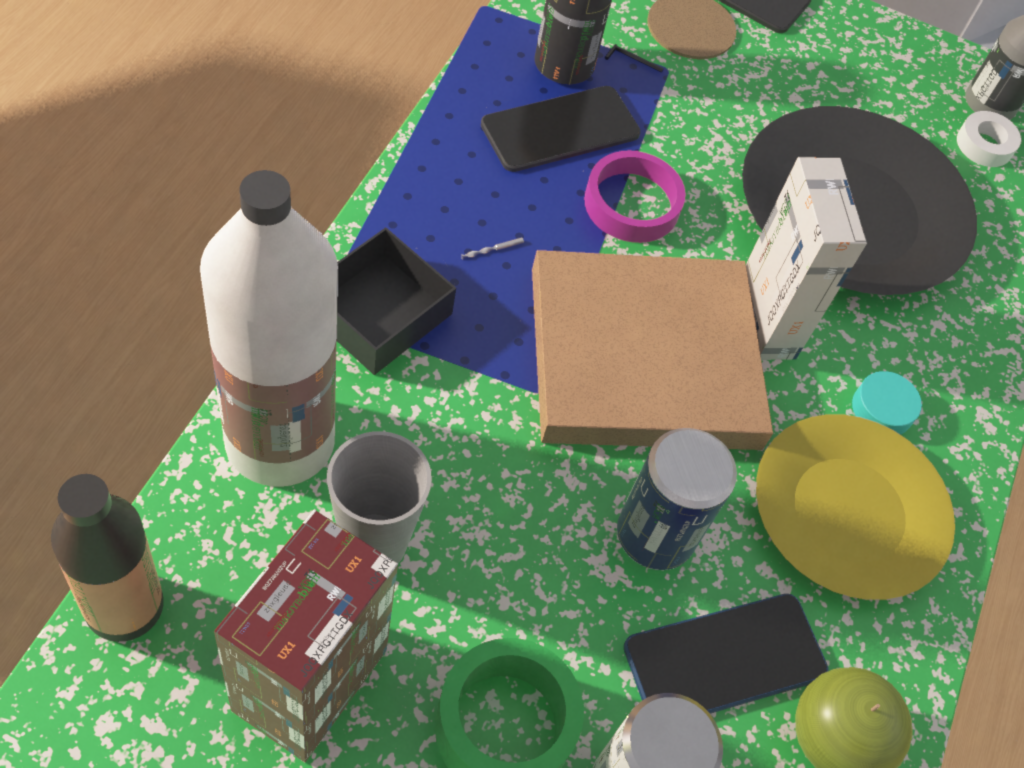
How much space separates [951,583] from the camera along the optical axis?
101.8cm

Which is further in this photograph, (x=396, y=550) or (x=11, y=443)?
(x=11, y=443)

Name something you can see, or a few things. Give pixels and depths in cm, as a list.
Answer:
- box (803, 256): 100.1 cm
- phone (559, 128): 120.9 cm

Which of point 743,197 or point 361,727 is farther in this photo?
point 743,197

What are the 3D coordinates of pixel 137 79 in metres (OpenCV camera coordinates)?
(-0.671, -0.545, 2.224)

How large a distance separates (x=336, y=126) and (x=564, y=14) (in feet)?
3.68

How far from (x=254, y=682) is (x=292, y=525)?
0.20 meters

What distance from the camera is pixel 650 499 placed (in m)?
0.91

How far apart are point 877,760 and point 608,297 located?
43.7 centimetres

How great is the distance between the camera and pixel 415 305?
3.564ft

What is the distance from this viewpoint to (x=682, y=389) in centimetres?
104.4

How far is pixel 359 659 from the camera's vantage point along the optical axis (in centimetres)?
84.6

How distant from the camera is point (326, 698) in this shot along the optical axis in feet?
2.68

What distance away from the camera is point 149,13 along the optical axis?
2311 millimetres

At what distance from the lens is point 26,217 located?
203.9 centimetres

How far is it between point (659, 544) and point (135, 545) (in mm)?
384

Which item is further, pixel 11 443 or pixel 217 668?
pixel 11 443

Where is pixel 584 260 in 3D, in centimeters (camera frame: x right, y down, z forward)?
(6.4, -11.0, 110.1)
